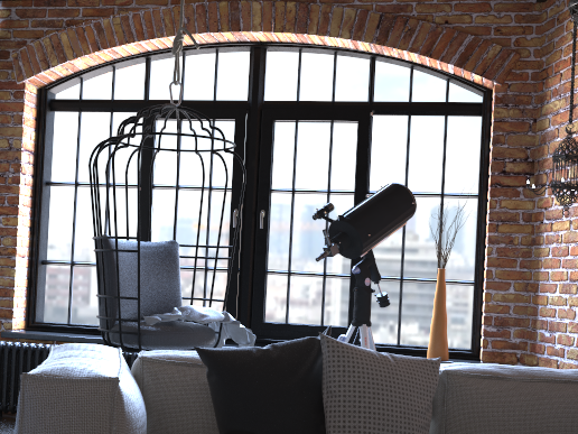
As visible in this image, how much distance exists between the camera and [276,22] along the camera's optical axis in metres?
6.04

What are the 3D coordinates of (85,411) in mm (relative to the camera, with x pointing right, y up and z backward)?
(-530, -505, -2540)

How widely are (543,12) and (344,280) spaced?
38.2 metres

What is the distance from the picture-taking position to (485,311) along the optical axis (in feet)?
18.9

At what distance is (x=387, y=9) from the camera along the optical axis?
5.97 meters

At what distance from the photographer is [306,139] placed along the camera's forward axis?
44.3 meters

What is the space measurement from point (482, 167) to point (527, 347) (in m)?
1.10

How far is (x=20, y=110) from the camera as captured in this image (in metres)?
6.28

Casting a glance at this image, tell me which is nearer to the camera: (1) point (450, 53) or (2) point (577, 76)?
(2) point (577, 76)

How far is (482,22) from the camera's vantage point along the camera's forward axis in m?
5.88

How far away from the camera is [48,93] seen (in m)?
6.51

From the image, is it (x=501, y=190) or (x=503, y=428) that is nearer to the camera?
(x=503, y=428)

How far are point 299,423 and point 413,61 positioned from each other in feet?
11.3

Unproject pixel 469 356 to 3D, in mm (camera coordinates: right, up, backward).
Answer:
(1067, -825, -5958)

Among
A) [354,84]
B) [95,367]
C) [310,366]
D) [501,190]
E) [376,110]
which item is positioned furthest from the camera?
[354,84]

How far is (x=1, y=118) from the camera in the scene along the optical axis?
6298 mm

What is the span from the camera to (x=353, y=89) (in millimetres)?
44313

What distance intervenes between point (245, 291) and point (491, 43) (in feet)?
6.77

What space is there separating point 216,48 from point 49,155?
1.32 m

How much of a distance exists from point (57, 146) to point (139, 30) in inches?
1512

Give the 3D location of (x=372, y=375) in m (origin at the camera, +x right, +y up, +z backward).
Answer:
(0.27, -0.51, -3.19)

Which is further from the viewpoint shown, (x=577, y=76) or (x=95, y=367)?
(x=577, y=76)

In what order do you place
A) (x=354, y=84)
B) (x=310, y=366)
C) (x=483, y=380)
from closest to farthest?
1. (x=310, y=366)
2. (x=483, y=380)
3. (x=354, y=84)
